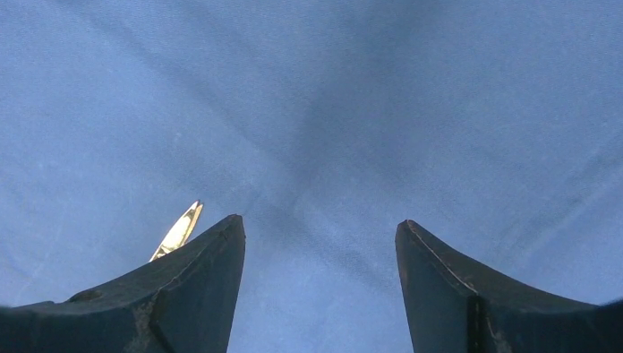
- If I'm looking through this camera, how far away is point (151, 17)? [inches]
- About 7.5 in from the camera.
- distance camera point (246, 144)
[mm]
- I'd say 206 mm.
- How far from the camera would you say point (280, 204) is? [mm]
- It's 214 mm away.
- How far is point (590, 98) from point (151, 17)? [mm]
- That's roughly 217 mm.
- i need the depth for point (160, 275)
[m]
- Maybe 0.089 m.
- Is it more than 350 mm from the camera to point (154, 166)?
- Nope.
